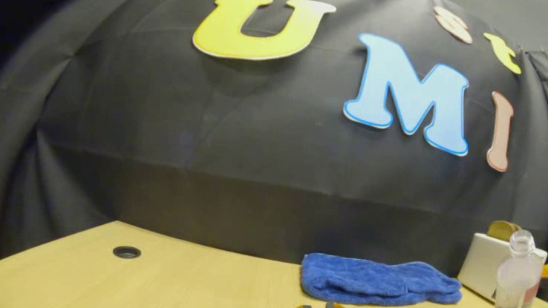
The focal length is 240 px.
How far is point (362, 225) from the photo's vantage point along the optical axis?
0.492 meters

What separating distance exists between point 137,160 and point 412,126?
68.9cm

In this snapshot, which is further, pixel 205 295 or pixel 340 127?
pixel 340 127

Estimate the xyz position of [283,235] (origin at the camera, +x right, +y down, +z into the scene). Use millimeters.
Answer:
(18, 206, 501)

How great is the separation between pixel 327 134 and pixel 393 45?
15.21 inches

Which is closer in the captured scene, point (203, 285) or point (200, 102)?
point (203, 285)

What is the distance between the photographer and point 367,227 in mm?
490

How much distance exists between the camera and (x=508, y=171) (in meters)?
0.494

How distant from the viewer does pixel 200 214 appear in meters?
0.518

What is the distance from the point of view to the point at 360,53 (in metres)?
0.556

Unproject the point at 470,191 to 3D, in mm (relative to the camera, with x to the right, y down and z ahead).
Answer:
(543, 88, 490)

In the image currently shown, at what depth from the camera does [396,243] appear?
481 millimetres

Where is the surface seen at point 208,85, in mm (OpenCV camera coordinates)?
(-163, -194, 549)

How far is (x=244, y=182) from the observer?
0.520m

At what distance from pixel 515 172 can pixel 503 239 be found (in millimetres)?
356

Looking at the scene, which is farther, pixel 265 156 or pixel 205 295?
pixel 265 156

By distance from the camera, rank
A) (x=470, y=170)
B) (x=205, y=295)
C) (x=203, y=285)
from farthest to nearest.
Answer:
(x=470, y=170) > (x=203, y=285) > (x=205, y=295)

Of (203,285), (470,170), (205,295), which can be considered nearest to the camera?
(205,295)

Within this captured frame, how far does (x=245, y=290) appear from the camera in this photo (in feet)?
1.070

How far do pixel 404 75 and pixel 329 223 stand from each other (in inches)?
19.15

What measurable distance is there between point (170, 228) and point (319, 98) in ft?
1.638

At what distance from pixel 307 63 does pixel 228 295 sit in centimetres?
57.9

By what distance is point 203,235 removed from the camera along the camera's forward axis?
51.4 centimetres
